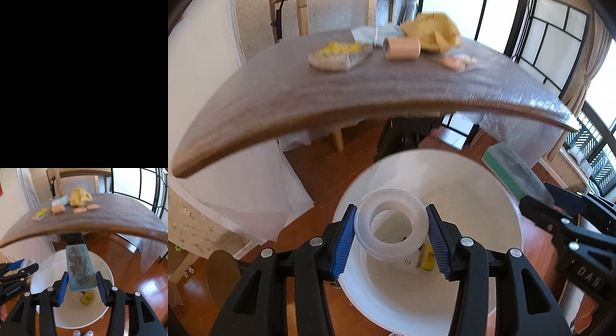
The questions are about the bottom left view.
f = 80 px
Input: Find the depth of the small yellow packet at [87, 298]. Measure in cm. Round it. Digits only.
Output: 37
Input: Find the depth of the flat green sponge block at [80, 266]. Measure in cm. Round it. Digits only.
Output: 12
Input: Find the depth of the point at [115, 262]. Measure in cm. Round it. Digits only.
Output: 129
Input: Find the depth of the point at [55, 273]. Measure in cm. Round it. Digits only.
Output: 34
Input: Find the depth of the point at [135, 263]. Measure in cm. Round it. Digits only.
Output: 120
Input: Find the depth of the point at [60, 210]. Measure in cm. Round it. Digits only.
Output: 21
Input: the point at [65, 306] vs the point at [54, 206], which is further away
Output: point at [65, 306]
